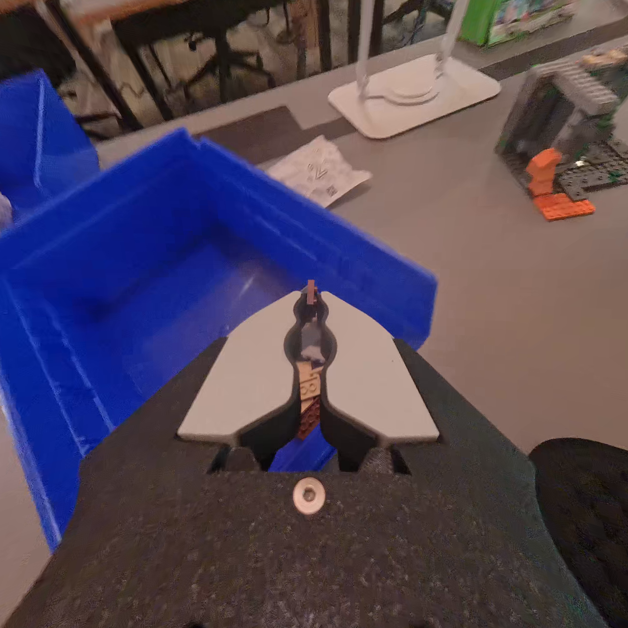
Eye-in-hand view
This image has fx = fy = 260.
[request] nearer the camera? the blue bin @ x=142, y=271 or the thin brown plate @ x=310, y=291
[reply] the thin brown plate
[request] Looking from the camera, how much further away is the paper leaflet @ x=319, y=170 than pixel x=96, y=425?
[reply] ~5.9 in
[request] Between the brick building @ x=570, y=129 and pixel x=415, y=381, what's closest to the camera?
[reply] pixel x=415, y=381
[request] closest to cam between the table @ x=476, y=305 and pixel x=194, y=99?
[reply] the table @ x=476, y=305
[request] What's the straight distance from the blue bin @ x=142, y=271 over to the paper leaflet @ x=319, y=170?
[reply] ~9.6 in
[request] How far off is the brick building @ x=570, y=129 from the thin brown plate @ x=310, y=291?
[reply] ~12.8 in
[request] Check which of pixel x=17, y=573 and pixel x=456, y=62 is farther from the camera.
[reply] pixel x=456, y=62
